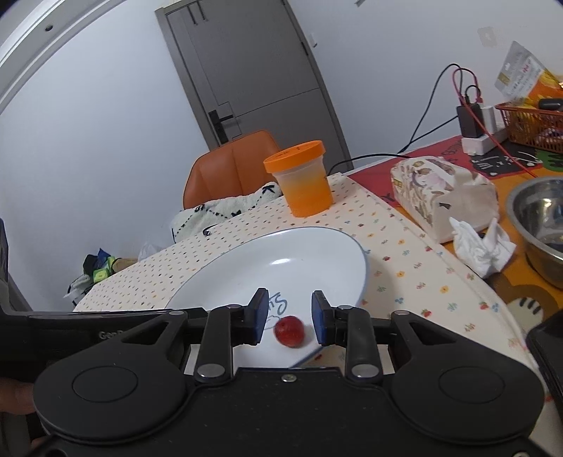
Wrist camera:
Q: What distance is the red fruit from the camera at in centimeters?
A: 18.7 cm
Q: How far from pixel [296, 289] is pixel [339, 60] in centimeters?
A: 140.0 cm
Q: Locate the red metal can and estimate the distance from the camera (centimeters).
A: not in frame
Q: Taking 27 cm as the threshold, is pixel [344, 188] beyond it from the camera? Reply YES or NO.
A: YES
